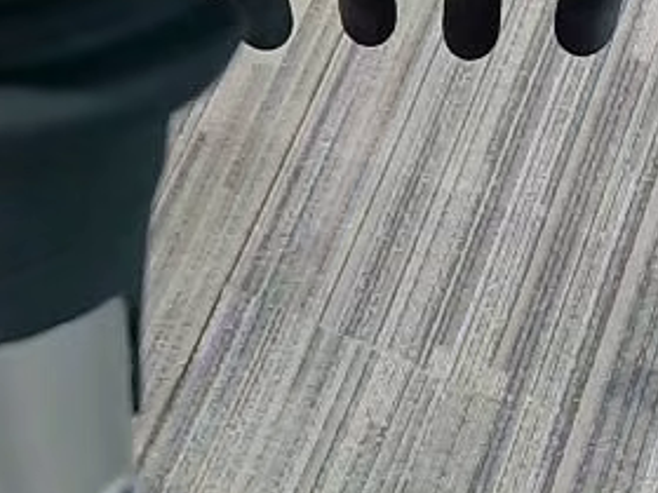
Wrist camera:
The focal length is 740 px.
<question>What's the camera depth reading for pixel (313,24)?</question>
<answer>I'd estimate 77.7 centimetres.</answer>
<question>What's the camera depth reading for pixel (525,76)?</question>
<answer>I'd estimate 66.9 centimetres.</answer>
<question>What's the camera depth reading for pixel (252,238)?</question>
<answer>I'd estimate 74.3 centimetres.</answer>
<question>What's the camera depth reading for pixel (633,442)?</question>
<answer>I'd estimate 56.1 centimetres.</answer>
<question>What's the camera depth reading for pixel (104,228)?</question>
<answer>I'd estimate 6.4 centimetres.</answer>
